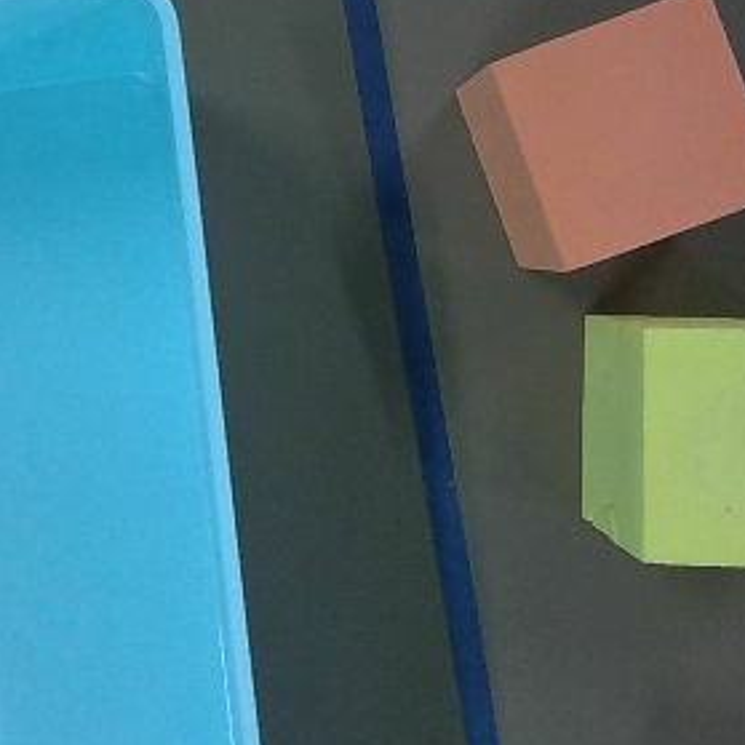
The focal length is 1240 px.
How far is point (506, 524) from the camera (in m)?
0.390
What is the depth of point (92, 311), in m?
0.391
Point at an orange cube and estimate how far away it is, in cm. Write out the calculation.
Location: (620, 124)
Endpoints: (577, 29), (656, 239)
Size in the image = sqrt((656 - 577)^2 + (239 - 29)^2) = 224 px
True size ≈ 6.1 cm
Depth = focal length * true size / size in the image = 1240 * 6.1 / 224 = 33.8 cm
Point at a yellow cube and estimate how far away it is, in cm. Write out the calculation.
Location: (730, 439)
Endpoints: (722, 566), (729, 318)
Size in the image = sqrt((729 - 722)^2 + (566 - 318)^2) = 248 px
True size ≈ 6.7 cm
Depth = focal length * true size / size in the image = 1240 * 6.7 / 248 = 33.5 cm
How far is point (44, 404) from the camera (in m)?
0.391
